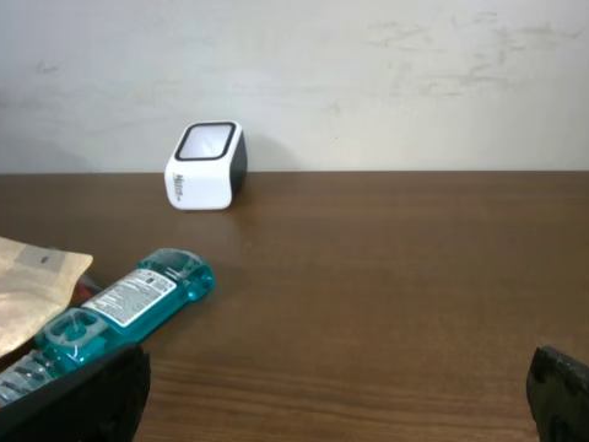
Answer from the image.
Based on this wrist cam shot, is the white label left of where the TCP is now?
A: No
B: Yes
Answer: B
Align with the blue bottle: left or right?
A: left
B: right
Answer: A
